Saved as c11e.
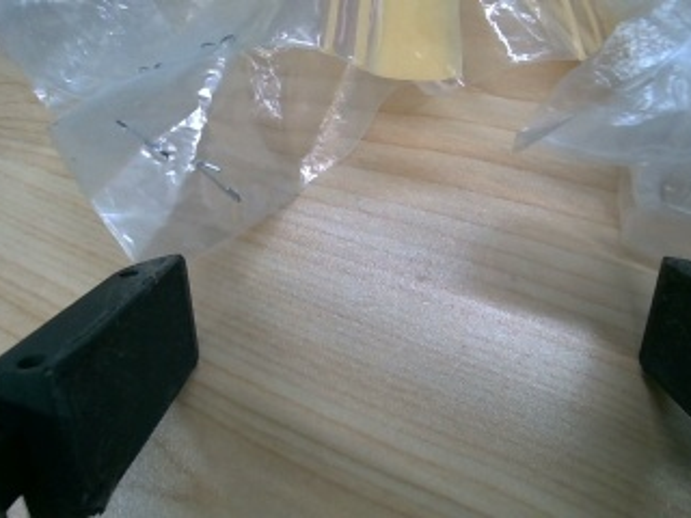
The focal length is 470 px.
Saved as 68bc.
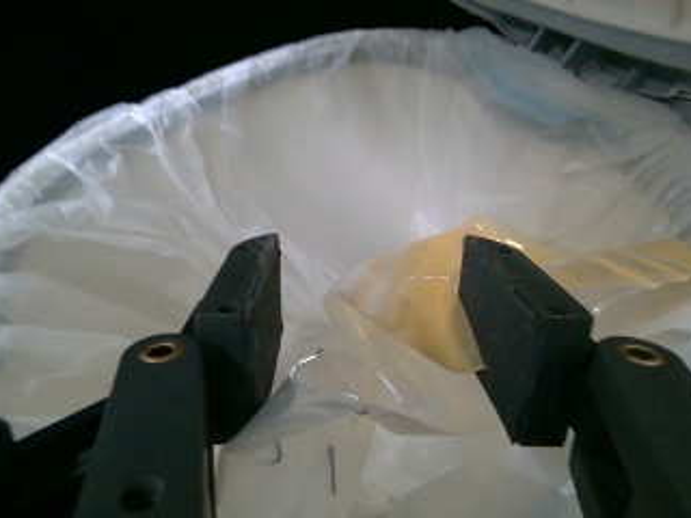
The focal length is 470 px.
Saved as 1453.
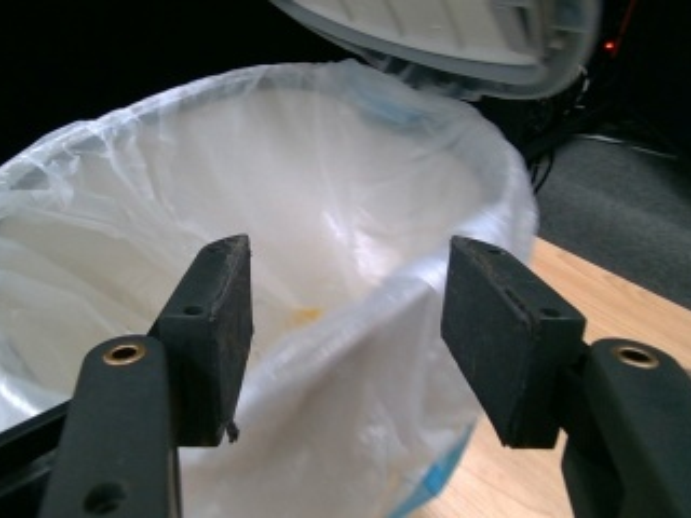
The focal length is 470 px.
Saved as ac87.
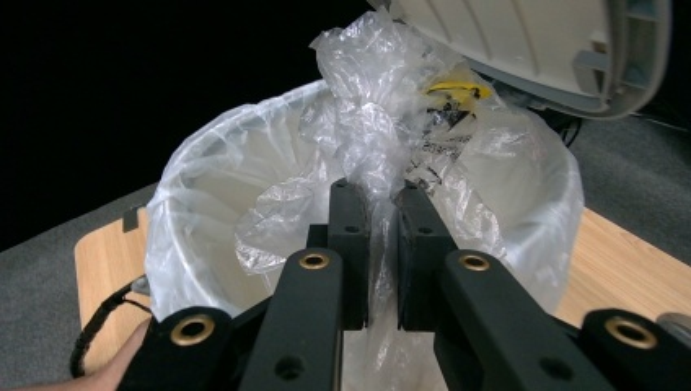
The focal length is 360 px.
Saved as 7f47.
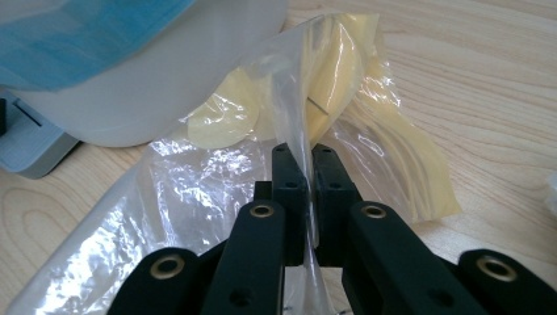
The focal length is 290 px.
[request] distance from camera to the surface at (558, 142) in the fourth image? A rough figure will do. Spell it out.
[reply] eighteen centimetres
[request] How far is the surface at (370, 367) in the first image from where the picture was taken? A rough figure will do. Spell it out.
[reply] ten centimetres
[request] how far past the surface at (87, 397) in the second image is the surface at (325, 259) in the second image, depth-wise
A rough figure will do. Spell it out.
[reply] nine centimetres
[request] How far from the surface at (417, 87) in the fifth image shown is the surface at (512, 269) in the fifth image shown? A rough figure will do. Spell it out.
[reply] thirteen centimetres
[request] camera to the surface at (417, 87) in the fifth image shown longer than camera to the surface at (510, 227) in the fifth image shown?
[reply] yes
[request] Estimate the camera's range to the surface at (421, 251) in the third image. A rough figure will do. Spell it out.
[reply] twenty-six centimetres
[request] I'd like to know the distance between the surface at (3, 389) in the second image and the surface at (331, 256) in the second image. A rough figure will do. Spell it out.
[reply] fourteen centimetres
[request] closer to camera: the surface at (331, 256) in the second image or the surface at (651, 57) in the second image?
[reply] the surface at (651, 57) in the second image
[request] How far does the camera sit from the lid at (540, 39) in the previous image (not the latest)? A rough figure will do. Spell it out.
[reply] sixteen centimetres
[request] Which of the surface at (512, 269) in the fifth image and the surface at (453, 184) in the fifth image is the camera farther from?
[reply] the surface at (453, 184) in the fifth image
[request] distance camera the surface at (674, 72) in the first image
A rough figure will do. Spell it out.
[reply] ten centimetres
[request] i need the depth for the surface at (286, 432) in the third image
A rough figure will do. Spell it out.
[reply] twelve centimetres
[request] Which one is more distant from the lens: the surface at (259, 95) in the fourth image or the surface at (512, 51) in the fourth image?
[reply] the surface at (259, 95) in the fourth image
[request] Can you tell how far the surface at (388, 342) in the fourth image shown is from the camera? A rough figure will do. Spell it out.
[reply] ten centimetres
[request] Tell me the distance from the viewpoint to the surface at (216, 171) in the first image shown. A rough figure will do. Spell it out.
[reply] eleven centimetres
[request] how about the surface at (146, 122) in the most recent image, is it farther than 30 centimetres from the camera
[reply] no
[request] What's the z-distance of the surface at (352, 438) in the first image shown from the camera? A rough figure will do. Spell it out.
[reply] nine centimetres
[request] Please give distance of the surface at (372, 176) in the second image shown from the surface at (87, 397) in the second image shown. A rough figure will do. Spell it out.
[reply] fifteen centimetres
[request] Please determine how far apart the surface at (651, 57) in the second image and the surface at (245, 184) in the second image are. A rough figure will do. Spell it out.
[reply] fifteen centimetres
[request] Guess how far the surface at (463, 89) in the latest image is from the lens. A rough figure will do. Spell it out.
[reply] sixteen centimetres
